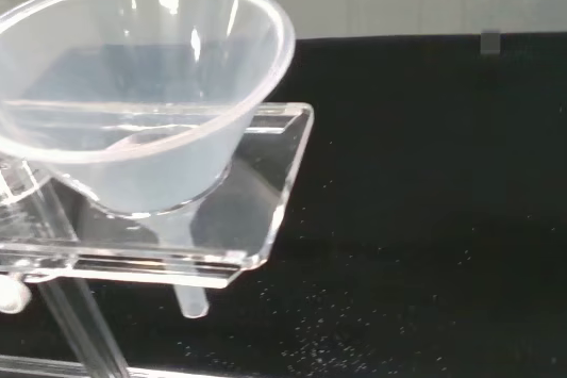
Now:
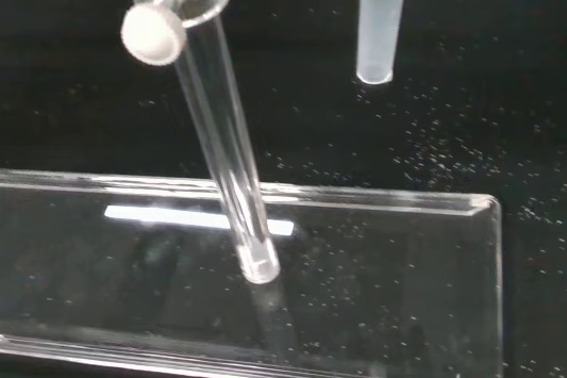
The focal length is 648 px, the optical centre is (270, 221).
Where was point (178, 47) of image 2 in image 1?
[21, 303]
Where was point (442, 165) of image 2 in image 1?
[320, 360]
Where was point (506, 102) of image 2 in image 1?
[381, 305]
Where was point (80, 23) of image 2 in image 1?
hidden
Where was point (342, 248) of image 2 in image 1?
out of view
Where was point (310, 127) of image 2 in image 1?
[218, 319]
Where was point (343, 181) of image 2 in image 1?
[236, 371]
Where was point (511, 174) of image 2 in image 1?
[375, 370]
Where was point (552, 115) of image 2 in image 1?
[416, 319]
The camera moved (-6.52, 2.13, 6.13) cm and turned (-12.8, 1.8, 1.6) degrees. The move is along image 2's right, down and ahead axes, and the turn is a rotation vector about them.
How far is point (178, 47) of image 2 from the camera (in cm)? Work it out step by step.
Match in image 1: (21, 303)
Lens distortion: small
With the camera's turn undone = (21, 303) rotated by (12.8, -1.8, -1.6) degrees = (-1, 165)
Shift in x = -1 - 178 = -179 px
Pixels from centre = -1 - 270 = -271 px
Depth = (focal length * move right - pixels from centre * move ahead) / shift = (648 * (-6.52) - (-271) * 6.13) / (-179) = (-4224.96 - (-1661.23)) / (-179) = -2563.73 / (-179) = 14.3 cm
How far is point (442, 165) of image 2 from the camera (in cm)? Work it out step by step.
Match in image 1: (320, 360)
Lens distortion: small
With the camera's turn undone = (320, 360) rotated by (12.8, -1.8, -1.6) degrees = (300, 212)
Shift in x = 300 - 442 = -142 px
Pixels from centre = 300 - 270 = 30 px
Depth = (focal length * move right - pixels from centre * move ahead) / shift = (648 * (-6.52) - 30 * 6.13) / (-142) = (-4224.96 - 183.9) / (-142) = -4408.86 / (-142) = 31.0 cm
